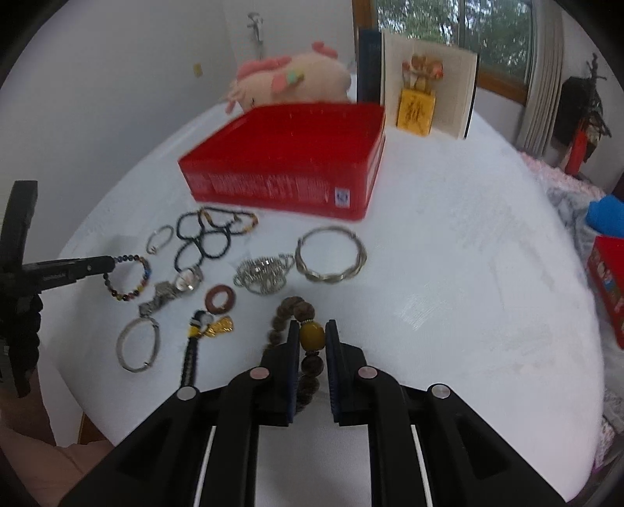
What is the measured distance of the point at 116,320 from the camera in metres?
0.204

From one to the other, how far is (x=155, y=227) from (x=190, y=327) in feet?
0.624

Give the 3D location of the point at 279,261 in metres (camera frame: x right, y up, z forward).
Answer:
(-0.031, 0.004, 0.227)

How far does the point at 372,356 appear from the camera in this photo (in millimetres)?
164

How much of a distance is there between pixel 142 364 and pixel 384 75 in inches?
21.45

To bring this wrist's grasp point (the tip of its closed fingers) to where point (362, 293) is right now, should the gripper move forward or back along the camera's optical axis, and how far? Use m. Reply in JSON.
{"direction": "forward", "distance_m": 0.068}

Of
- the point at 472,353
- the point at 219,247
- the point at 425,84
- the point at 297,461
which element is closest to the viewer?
the point at 297,461

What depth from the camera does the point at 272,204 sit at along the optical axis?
0.882 ft

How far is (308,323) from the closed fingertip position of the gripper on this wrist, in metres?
0.017

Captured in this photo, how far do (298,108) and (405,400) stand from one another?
17.72 inches

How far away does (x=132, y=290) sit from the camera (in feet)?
0.744

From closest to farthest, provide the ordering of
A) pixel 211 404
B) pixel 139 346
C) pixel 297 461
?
pixel 211 404, pixel 297 461, pixel 139 346

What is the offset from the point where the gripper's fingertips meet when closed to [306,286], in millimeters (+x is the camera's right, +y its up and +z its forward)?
(-6, 19, 79)

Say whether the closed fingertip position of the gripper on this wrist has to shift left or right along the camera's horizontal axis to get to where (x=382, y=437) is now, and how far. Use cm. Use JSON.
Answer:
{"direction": "right", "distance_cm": 1.7}

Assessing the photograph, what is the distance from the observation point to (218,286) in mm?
215

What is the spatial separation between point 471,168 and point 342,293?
0.320 meters

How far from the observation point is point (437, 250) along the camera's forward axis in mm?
215

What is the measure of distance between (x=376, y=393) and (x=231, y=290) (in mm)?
174

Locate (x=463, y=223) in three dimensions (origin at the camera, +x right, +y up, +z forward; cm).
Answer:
(17.6, 4.9, 23.4)

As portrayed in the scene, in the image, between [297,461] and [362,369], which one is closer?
[362,369]

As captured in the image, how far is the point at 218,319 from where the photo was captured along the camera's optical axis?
19.6cm

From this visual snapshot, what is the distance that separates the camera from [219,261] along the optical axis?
9.32 inches

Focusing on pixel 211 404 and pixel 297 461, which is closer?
pixel 211 404

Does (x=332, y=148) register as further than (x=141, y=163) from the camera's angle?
No

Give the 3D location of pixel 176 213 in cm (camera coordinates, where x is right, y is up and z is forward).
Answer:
(-19.7, 7.7, 30.3)

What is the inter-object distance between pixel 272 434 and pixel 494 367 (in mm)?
178

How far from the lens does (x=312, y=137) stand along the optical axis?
1.300 feet
